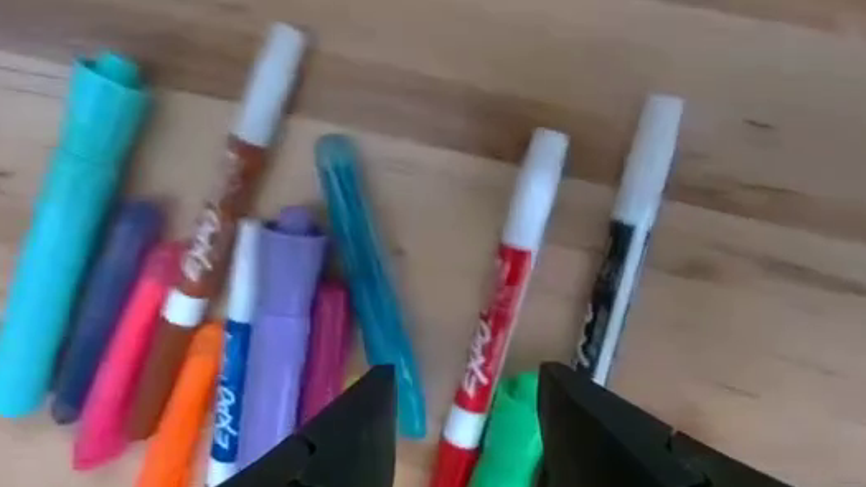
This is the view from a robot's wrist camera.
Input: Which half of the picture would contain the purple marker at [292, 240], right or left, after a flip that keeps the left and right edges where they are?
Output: Left.
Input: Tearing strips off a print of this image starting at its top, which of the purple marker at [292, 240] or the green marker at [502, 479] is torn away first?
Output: The purple marker.
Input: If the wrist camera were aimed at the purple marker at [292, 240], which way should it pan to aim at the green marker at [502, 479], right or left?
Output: Right.
